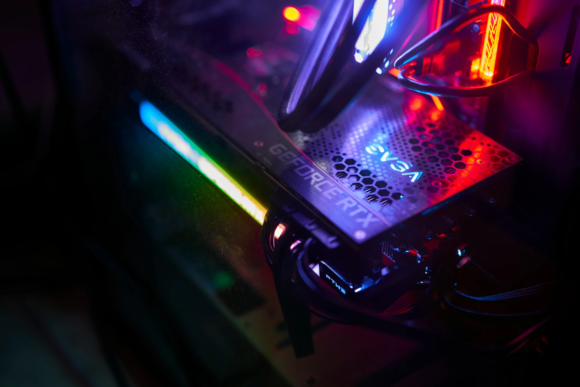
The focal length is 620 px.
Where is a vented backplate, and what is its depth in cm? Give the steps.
Location: (349, 152)
Edges: (172, 89), (517, 161)
Size in pixels = √((517 - 172)² + (161 - 89)²) = 352 px
Real size ≈ 23.1 cm
Depth = focal length · real size / size in pixels = 620 · 23.1 / 352 = 40.7 cm
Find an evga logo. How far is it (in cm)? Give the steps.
Location: (396, 163)
Edges: (369, 145), (418, 177)
Size in pixels = √((418 - 369)² + (177 - 145)²) = 59 px
Real size ≈ 3.9 cm
Depth = focal length · real size / size in pixels = 620 · 3.9 / 59 = 41.0 cm
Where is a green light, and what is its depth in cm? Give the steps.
Location: (198, 159)
Edges: (139, 105), (263, 218)
Size in pixels = √((263 - 139)² + (218 - 105)²) = 168 px
Real size ≈ 11.8 cm
Depth = focal length · real size / size in pixels = 620 · 11.8 / 168 = 43.5 cm
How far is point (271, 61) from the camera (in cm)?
52.9
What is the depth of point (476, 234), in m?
0.395
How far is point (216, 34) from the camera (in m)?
0.554
